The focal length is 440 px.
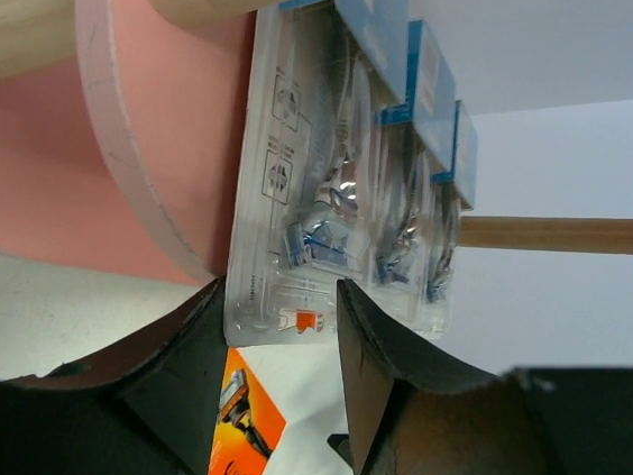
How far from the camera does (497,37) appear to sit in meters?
0.58

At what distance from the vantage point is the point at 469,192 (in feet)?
1.25

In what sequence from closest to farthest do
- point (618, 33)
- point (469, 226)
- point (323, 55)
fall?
1. point (323, 55)
2. point (469, 226)
3. point (618, 33)

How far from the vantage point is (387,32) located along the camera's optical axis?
0.20m

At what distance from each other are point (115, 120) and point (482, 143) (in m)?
0.78

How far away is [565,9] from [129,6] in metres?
0.57

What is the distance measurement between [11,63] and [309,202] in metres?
0.13

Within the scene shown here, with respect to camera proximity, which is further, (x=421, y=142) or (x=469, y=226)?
(x=469, y=226)

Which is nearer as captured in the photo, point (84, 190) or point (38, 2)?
point (38, 2)

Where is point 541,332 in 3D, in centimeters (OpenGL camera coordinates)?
(37.1, -15.7, -73.8)

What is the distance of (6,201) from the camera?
0.774ft

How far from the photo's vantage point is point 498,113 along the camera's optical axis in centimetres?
78.9

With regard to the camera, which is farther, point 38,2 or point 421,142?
point 421,142

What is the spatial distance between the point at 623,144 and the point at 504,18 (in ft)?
1.03

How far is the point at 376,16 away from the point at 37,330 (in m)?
0.28

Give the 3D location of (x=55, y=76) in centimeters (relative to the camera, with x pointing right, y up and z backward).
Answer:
(-15.7, 9.7, -25.7)

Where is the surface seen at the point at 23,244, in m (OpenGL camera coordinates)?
(-0.168, -0.004, -0.245)

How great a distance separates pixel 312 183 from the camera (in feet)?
0.57

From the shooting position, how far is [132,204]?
0.13 m

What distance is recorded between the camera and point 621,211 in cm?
69.2

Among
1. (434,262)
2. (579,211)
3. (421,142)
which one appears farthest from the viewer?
(579,211)

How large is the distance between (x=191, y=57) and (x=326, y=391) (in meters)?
0.57

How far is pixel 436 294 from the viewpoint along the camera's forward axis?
0.34 m
